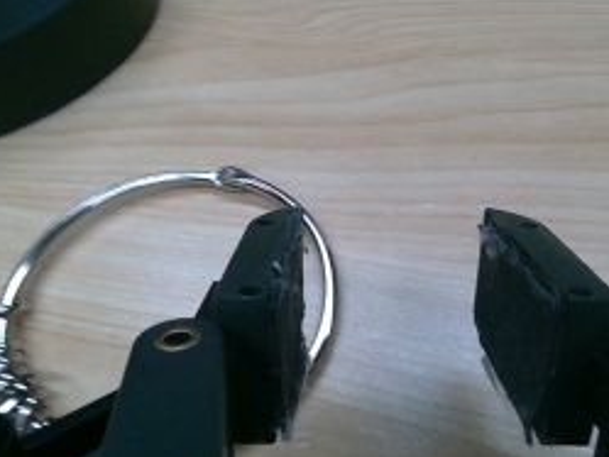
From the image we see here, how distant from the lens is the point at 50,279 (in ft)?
0.516

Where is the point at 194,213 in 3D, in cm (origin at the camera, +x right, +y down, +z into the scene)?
(-3.3, -0.4, 16.4)

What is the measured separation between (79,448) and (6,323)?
0.093 m

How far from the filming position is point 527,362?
79 mm

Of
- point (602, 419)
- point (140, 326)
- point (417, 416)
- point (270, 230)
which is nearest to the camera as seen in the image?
point (602, 419)

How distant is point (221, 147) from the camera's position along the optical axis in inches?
7.04

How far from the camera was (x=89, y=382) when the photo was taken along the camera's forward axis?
0.137 meters

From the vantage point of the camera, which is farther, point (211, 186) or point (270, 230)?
point (211, 186)

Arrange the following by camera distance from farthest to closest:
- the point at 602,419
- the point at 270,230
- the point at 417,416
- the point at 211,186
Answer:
the point at 211,186 > the point at 417,416 > the point at 270,230 > the point at 602,419

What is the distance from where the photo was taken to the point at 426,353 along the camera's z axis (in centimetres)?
12.7

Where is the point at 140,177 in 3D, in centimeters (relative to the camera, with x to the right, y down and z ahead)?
(-5.1, -1.6, 17.3)

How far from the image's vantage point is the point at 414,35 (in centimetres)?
19.9

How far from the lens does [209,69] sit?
8.01 inches

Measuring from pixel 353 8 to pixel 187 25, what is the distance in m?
0.068

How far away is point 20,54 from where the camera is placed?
17.9cm

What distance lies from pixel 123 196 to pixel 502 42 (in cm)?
14.3

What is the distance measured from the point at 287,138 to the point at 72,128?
0.258 ft

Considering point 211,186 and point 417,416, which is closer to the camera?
point 417,416

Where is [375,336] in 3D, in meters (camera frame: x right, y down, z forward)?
(0.018, 0.027, 0.132)

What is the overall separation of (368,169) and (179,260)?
2.44 inches

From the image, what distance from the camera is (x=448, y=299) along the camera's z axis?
13.4 centimetres

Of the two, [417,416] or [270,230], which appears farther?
[417,416]

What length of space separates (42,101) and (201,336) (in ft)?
0.512
